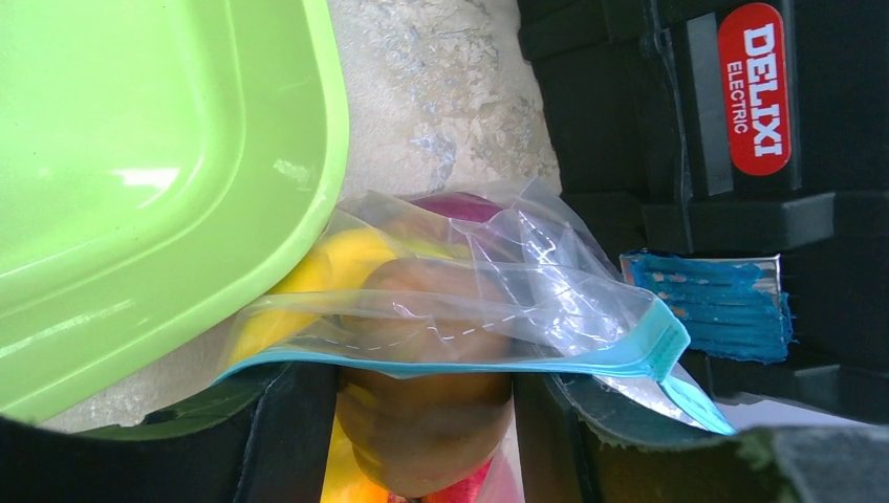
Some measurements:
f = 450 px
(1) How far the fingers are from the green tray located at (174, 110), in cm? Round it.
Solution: I'd put it at 14 centimeters.
